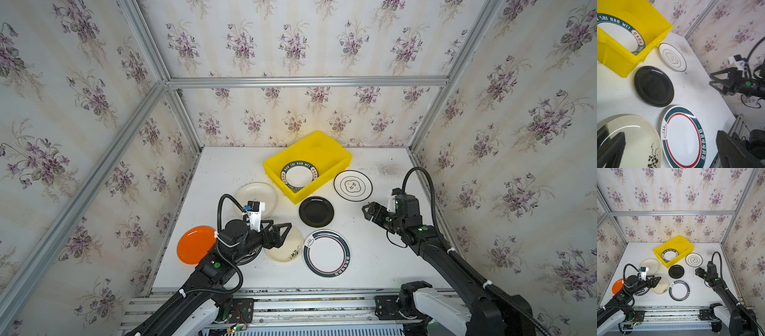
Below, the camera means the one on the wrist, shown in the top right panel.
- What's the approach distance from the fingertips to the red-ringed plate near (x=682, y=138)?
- Something like 0.133 metres.
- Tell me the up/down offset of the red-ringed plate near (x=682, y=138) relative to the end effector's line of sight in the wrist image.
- I'd say 0.195 metres down.
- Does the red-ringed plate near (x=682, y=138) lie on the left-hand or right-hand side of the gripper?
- It's right for the red-ringed plate near (x=682, y=138).
